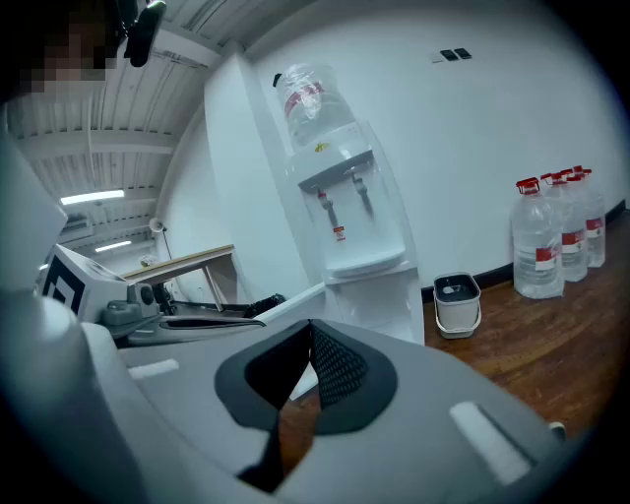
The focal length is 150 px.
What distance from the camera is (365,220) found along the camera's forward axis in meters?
0.41

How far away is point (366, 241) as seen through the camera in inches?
16.51

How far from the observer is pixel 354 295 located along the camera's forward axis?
1.526 ft

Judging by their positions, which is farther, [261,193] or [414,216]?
[261,193]

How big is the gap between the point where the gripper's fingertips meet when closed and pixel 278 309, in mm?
329

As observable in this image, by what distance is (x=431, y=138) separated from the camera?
20.01 inches

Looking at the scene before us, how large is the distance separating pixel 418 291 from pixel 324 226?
0.36 metres

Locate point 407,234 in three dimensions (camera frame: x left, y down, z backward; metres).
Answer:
(-0.239, -0.033, -0.347)

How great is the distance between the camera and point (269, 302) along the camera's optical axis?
30.92 inches

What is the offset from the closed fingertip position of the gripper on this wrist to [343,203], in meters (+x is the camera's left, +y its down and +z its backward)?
(-0.092, -0.185, -0.320)

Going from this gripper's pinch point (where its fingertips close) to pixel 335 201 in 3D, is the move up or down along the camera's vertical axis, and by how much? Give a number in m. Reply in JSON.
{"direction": "up", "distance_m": 0.193}

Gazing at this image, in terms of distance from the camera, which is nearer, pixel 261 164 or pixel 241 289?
pixel 261 164

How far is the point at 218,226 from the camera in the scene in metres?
1.39

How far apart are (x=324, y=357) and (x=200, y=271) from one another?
89.21 inches

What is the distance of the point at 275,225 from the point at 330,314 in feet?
1.63

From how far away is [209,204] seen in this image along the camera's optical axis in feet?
4.66

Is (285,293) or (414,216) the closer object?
(414,216)

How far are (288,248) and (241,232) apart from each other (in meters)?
0.37

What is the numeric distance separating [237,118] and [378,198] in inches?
42.10

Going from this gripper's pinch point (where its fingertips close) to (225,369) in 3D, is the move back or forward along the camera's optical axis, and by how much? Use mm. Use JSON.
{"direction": "back", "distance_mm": 62}

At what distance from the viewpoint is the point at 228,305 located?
1555 millimetres

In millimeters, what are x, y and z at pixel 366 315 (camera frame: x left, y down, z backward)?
(-184, 240, -481)

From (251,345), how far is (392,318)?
1.752 feet

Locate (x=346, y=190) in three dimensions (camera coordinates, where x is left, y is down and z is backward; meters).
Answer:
(-0.095, -0.167, -0.413)

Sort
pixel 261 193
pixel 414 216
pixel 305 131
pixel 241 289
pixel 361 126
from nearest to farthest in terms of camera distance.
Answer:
pixel 361 126 < pixel 305 131 < pixel 414 216 < pixel 261 193 < pixel 241 289

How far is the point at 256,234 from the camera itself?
81.6 centimetres

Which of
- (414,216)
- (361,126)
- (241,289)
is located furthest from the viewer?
(241,289)
